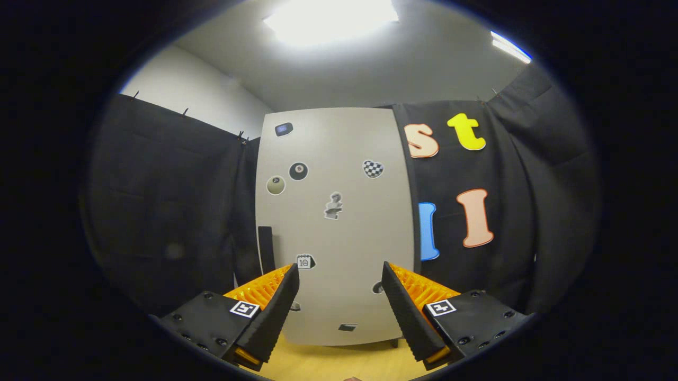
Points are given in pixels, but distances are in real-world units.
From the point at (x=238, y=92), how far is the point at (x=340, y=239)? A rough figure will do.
2.32 m
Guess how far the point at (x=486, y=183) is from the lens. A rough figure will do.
0.64 m
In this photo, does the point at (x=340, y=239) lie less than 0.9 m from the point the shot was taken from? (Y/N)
Y
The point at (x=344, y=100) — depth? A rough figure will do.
2.01 m
